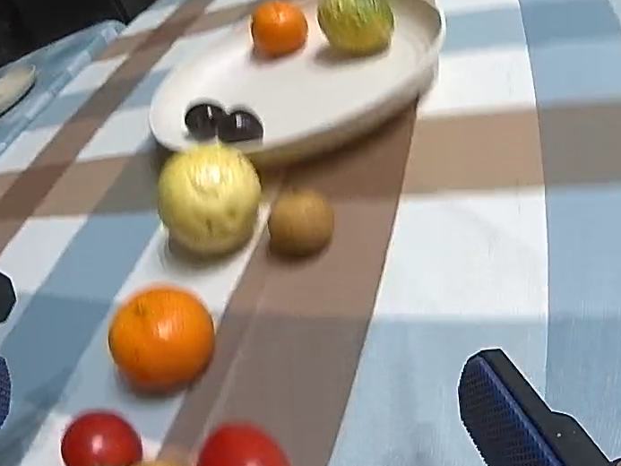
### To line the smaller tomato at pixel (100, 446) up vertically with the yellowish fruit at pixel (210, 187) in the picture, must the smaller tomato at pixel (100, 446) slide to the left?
no

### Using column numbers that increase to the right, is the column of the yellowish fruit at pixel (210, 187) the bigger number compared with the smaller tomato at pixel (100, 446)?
yes

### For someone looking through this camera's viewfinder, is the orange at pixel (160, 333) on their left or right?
left

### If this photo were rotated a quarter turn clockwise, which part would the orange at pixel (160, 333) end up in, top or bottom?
top

